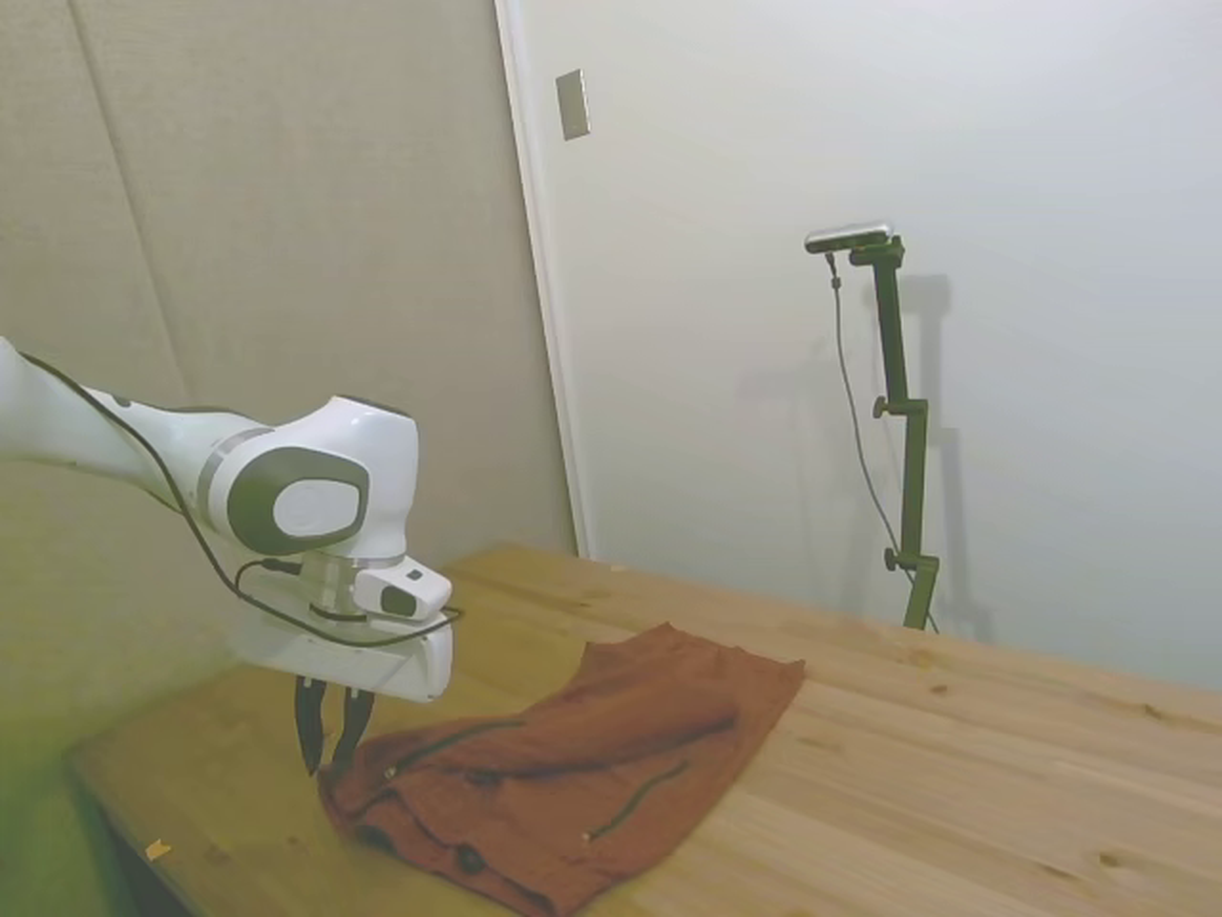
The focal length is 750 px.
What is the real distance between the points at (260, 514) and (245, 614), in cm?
17.8
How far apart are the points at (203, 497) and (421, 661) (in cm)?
22.5
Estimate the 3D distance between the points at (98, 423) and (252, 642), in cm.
23.5
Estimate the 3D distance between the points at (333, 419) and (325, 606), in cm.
16.1
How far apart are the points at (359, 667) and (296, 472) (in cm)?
20.6
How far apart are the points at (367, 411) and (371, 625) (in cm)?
19.0
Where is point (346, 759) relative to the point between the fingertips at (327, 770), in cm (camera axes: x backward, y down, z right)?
0.9, -1.4, 2.1
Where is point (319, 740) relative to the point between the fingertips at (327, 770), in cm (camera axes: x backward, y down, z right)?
0.9, -3.2, -0.4
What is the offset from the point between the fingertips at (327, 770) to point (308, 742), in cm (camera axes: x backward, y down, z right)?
1.3, -3.2, -1.3
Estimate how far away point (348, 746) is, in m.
0.68
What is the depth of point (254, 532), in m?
0.55
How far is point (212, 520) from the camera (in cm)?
56.7
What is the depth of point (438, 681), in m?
0.66
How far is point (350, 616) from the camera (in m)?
0.65
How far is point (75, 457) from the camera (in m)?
0.55
